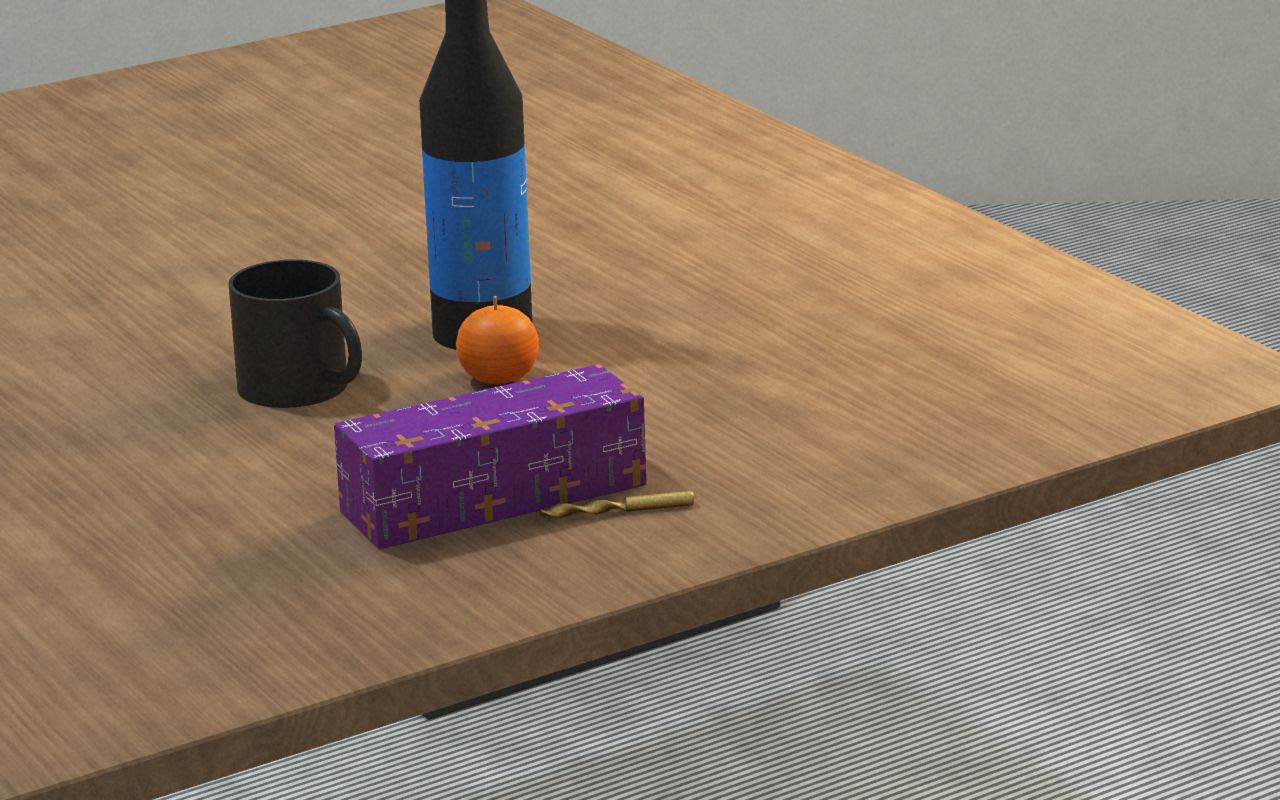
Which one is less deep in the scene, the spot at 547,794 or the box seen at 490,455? the box seen at 490,455
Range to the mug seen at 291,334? roughly 7.8 feet
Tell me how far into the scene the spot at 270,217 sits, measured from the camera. roughly 9.1 feet
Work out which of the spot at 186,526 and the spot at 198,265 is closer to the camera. the spot at 186,526
